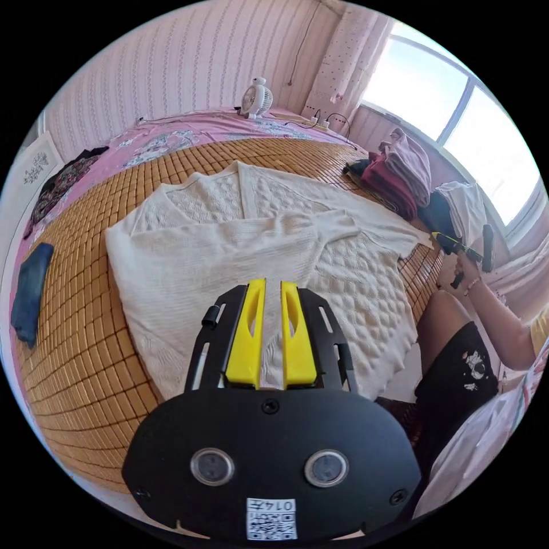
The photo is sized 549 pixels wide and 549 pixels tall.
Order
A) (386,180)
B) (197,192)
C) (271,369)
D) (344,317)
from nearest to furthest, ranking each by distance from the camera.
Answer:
(271,369), (344,317), (197,192), (386,180)

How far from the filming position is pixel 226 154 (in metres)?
0.370

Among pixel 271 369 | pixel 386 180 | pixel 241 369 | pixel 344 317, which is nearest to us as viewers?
pixel 241 369

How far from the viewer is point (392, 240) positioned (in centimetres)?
31.8

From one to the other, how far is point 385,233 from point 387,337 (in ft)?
0.809

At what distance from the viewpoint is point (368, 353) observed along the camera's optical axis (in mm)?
189

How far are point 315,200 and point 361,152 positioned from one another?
2.594 feet

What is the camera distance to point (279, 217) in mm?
276

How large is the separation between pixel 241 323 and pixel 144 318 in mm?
156

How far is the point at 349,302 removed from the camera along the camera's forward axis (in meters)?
0.219

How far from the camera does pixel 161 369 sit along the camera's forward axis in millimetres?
135

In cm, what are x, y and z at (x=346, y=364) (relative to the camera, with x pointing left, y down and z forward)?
(-3.3, 3.9, 6.5)

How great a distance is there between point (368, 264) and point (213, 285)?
0.828 feet

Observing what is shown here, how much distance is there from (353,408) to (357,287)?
0.705ft

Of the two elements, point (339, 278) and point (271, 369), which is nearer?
point (271, 369)

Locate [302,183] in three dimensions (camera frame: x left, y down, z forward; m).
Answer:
(-0.064, -0.232, 0.346)

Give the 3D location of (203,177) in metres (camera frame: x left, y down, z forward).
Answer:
(0.153, -0.217, 0.282)

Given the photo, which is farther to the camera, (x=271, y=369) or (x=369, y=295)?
(x=369, y=295)

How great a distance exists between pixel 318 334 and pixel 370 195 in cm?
52.5

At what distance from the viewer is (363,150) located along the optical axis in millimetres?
724

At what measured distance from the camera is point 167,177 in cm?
28.9

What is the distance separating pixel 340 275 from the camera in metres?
0.234

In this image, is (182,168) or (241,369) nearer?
(241,369)
